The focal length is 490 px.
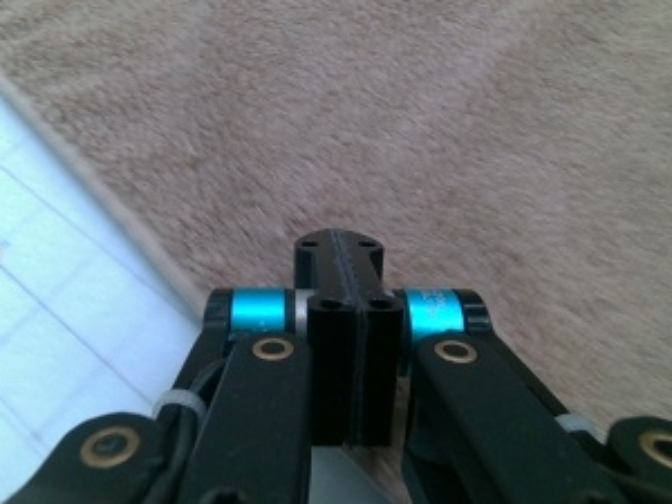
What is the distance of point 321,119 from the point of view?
14.7 centimetres

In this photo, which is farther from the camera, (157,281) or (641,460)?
(157,281)

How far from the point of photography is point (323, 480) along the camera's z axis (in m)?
0.084

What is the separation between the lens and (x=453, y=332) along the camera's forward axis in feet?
0.254

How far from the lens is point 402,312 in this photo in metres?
0.079

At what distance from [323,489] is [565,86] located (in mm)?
142

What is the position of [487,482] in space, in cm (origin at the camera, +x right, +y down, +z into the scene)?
(1.6, 2.4, 5.3)

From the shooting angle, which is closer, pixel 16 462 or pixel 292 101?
pixel 16 462

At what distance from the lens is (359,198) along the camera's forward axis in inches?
5.26

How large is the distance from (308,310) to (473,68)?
12.0 centimetres

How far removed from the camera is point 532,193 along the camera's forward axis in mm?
138

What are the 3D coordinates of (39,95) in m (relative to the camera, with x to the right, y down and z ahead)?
(-0.093, -0.049, 0.143)

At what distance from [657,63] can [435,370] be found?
0.156 metres

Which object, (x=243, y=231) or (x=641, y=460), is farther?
(x=243, y=231)

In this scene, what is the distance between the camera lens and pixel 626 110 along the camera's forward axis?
0.157m

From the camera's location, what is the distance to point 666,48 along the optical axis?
173 millimetres

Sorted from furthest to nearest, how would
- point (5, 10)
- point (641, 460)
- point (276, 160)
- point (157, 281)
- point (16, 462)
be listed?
1. point (5, 10)
2. point (276, 160)
3. point (157, 281)
4. point (16, 462)
5. point (641, 460)

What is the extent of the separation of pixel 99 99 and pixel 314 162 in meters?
0.071

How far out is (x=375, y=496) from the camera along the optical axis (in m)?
0.084

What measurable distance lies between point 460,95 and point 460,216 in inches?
1.81

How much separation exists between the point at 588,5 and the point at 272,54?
0.380ft

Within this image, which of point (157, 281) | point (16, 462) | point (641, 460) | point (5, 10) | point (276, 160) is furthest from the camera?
point (5, 10)

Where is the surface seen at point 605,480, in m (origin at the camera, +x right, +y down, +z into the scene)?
(0.027, 0.023, 0.052)
